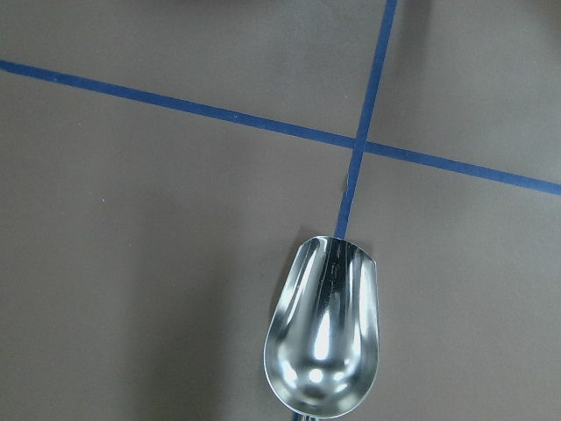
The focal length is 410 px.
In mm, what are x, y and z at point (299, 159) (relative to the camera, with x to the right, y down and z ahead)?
(17, -47, 378)

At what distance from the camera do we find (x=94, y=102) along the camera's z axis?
0.373m

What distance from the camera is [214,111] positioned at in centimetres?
37.6

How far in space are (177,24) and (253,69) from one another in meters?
0.082

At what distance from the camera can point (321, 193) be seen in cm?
37.8

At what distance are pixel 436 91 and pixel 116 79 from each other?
299 mm

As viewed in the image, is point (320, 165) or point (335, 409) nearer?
point (335, 409)

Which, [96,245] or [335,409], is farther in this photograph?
[96,245]

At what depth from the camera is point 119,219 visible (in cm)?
37.3

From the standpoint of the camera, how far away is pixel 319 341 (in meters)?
0.351

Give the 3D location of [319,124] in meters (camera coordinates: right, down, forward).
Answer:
(0.035, -0.079, 0.379)

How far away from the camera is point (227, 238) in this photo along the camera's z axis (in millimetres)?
376

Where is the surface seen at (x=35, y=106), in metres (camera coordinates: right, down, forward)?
(-0.226, -0.094, 0.372)

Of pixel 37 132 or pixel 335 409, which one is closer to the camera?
pixel 335 409

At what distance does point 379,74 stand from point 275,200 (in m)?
0.153

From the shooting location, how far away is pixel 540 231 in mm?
384

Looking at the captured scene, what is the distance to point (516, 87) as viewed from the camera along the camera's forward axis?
1.260 feet

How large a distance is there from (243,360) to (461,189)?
10.22 inches

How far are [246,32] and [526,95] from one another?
0.271 m

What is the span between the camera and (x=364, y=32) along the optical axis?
38.0 centimetres

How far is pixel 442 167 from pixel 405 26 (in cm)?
13.7
